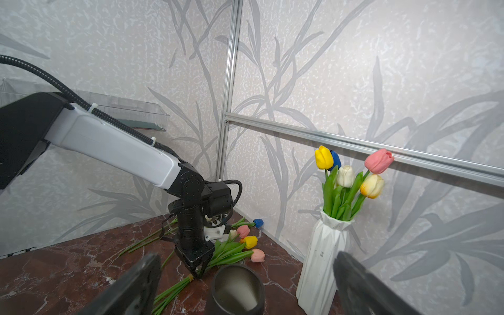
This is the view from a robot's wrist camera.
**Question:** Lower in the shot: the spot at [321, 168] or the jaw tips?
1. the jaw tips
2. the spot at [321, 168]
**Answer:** 1

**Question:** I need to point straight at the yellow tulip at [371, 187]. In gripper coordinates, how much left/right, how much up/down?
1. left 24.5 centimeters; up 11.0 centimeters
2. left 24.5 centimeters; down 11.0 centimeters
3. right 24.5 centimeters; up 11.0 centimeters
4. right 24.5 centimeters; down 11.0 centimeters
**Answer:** 4

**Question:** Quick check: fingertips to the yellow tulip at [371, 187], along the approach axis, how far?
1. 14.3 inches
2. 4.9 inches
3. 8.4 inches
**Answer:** 3

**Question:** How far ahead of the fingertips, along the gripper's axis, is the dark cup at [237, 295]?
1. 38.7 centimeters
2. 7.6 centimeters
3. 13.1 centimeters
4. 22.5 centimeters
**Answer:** 2

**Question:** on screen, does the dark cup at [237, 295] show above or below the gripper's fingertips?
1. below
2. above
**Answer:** 1

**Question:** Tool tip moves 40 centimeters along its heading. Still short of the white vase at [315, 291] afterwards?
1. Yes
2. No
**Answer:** 2

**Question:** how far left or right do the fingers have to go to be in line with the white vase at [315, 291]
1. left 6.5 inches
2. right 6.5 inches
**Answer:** 2

